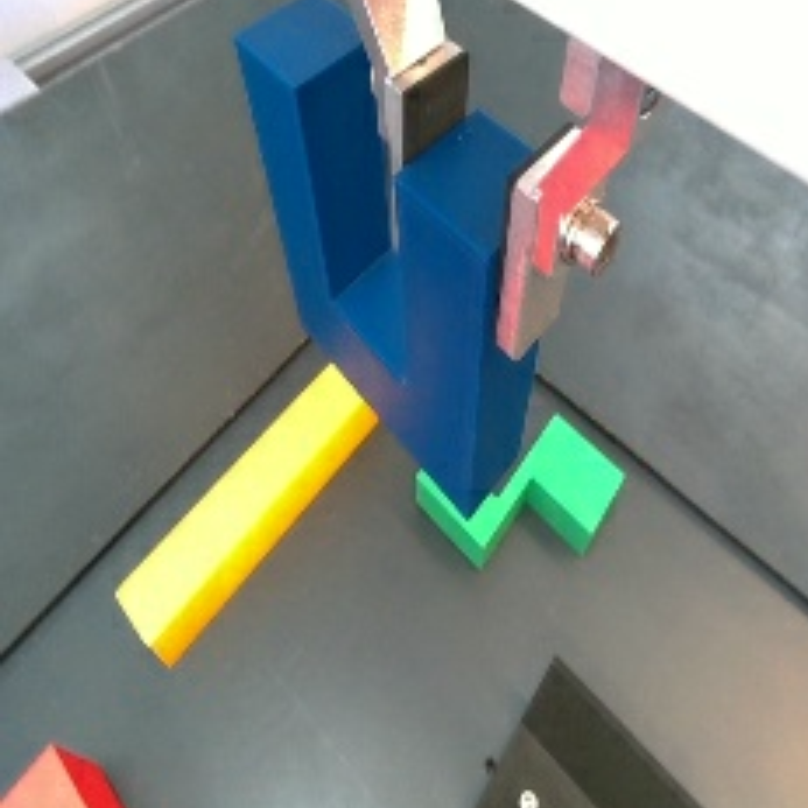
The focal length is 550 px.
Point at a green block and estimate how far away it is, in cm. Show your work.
Pixel: (564, 477)
Edge pixels: (450, 534), (615, 466)
Apparent span = √((615 − 450)² + (534 − 466)²) = 178 px
True span ≈ 12.3 cm
Depth = focal length × true span / apparent span = 550 × 12.3 / 178 = 38.0 cm
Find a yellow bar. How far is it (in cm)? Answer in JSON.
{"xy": [194, 571], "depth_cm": 34.2}
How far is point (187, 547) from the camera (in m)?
0.349
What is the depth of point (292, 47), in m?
0.168
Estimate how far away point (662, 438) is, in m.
0.410
